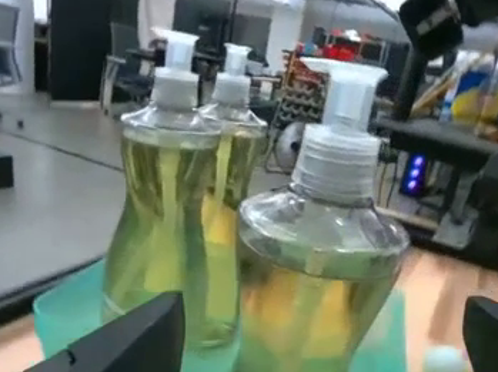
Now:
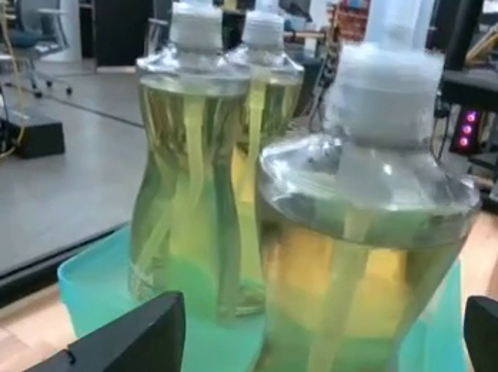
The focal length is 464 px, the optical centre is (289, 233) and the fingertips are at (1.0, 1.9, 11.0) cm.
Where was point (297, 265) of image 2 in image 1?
[266, 295]
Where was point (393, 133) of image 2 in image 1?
[343, 193]
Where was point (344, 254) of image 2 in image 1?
[305, 285]
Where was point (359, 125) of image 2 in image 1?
[318, 186]
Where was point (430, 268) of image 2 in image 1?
[370, 297]
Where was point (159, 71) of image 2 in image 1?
[140, 126]
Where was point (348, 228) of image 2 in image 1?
[309, 265]
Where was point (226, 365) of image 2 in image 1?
out of view
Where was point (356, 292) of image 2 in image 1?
[313, 318]
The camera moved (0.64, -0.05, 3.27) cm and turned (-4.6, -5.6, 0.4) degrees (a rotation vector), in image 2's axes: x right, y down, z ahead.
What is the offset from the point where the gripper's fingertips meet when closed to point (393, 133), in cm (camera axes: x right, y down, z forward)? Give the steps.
Same point in image 1: (343, 193)
Lens distortion: small
Corrected for the turn = (343, 193) rotated by (4.6, 5.6, -0.4) degrees = (390, 154)
Parallax in y = 154 - 133 = 21 px
Pixels from centre = 154 - 233 = -79 px
Depth = (focal length · move down - pixels from centre · move ahead) / parallax = (464 · (-0.05) - (-79) · 3.27) / 21 = (-23.2 - (-258.33)) / 21 = 235.13 / 21 = 11.2 cm
Right of the camera = (x - centre x) · depth / focal length = (393 - 289) · 11.2 / 464 = 2.5 cm
Down from the camera = (y - centre y) · depth / focal length = (133 - 233) · 11.2 / 464 = -2.4 cm
From the fingertips = (right, down, depth) - fingertips = (2.5, -2.4, 11.2) - (1.0, 1.9, 11.0) = (1.5, -4.3, 0.2) cm
If I closed now, would that point be between the fingertips? no
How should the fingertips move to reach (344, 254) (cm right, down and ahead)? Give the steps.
Same point in image 1: (305, 285)
Lens distortion: small
Corrected for the turn = (305, 285) rotated by (4.6, 5.6, -0.4) degrees = (351, 248)
Parallax in x = 351 - 344 = 7 px, too small to triangulate
Depth by eye ≈ 11.5 cm
Right of the camera = (x - centre x) · depth / focal length = (344 - 289) · 11.5 / 464 = 1.4 cm
Down from the camera = (y - centre y) · depth / focal length = (254 - 233) · 11.5 / 464 = 0.5 cm
From the fingertips = (right, down, depth) - fingertips = (1.4, 0.5, 11.5) - (1.0, 1.9, 11.0) = (0.4, -1.4, 0.5) cm
If I closed now, would that point be between the fingertips? maybe
